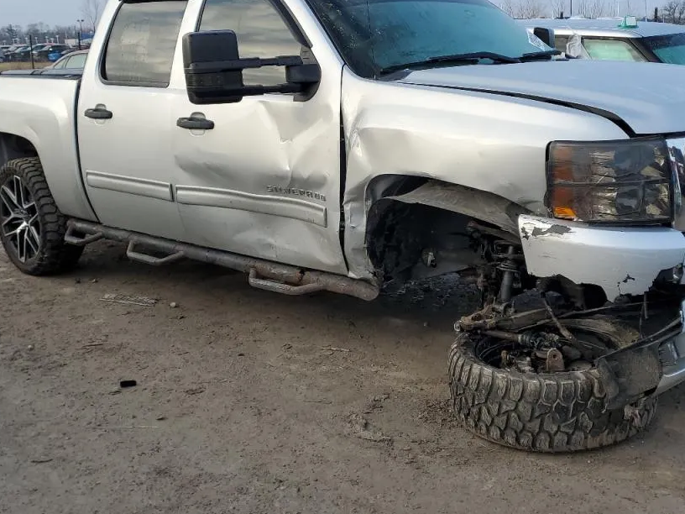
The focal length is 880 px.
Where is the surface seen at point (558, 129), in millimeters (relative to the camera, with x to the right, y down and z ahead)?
(764, -449, 3055)

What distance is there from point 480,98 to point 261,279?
1.64 metres

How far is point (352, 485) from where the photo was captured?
3272 millimetres

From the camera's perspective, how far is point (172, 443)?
12.1 feet

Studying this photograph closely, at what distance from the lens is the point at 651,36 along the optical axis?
27.9ft

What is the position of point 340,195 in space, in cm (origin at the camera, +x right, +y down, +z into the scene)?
(-1, -28, 391)

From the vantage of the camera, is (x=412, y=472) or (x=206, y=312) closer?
(x=412, y=472)

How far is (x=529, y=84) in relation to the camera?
3409mm

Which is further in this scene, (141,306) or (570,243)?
(141,306)

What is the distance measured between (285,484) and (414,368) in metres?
1.23

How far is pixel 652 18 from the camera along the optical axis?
21261 millimetres

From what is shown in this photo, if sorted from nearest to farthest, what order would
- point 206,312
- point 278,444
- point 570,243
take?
point 570,243 → point 278,444 → point 206,312

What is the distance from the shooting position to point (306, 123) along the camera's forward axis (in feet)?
13.1

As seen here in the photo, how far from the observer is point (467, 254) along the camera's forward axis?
12.7 feet

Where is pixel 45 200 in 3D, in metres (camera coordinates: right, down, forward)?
(-1.93, -0.37, 5.84)

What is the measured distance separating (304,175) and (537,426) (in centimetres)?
154

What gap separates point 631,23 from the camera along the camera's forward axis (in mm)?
8785

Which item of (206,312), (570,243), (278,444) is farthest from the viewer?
(206,312)

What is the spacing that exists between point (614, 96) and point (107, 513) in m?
2.35

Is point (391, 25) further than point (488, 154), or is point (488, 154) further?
point (391, 25)

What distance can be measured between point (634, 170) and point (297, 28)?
1894mm

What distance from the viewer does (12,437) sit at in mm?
3788

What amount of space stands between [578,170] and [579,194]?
0.08 metres
